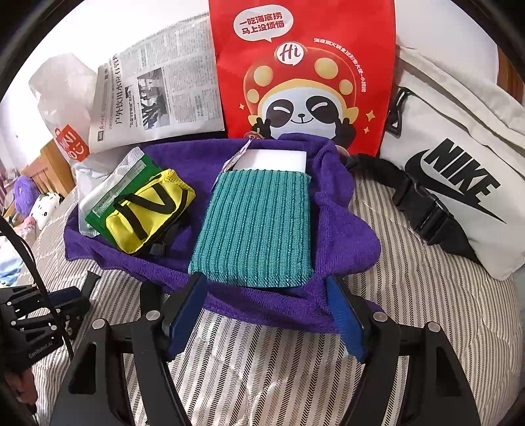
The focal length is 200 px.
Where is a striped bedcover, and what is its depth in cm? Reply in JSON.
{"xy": [239, 373], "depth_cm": 11.3}
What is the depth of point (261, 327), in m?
0.14
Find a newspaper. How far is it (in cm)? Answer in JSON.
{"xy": [157, 89], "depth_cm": 23.7}
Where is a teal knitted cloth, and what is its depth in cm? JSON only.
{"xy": [254, 237], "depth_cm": 14.3}
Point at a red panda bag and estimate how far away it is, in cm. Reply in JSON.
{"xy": [299, 67], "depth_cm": 18.7}
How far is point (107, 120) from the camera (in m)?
0.25
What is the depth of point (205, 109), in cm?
25.7
